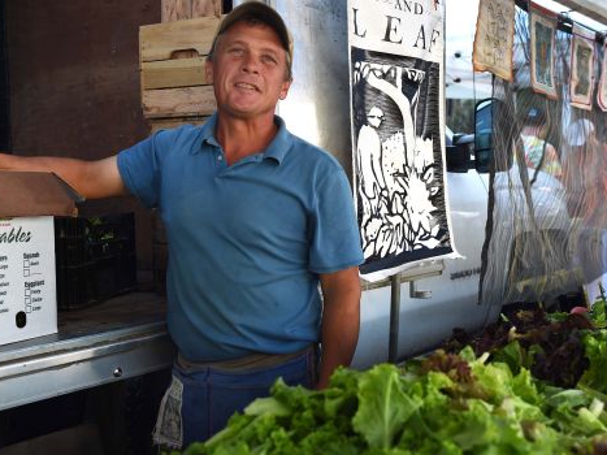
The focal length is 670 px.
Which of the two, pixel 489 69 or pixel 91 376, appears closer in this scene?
pixel 91 376

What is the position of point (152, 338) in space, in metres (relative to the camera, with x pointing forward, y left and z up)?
(2.80, 0.62, -0.46)

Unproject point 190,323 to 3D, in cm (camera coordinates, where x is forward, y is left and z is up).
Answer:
(254, 42, -36)

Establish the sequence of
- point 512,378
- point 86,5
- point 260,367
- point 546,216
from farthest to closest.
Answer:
point 546,216 → point 86,5 → point 260,367 → point 512,378

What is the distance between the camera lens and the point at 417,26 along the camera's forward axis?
3733 millimetres

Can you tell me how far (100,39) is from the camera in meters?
4.00

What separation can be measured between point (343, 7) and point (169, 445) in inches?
90.8

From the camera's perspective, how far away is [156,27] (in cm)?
307

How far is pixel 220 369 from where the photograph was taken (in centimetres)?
250

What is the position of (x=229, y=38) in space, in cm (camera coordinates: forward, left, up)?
(247, 27, 69)

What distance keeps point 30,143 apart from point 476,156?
295 centimetres

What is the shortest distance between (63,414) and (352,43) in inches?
95.4

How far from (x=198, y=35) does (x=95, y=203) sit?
5.10ft

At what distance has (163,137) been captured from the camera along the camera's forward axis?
2657 millimetres

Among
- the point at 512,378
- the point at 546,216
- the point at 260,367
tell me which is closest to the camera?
the point at 512,378

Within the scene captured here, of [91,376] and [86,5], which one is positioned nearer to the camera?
[91,376]

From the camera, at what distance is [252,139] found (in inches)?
98.2

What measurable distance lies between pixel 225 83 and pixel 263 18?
0.28m

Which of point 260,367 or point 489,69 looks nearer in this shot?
point 260,367

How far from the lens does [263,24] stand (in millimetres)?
2470

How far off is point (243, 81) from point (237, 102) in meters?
0.08

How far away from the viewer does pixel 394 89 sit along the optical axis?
3607mm

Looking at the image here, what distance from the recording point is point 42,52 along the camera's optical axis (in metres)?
4.27
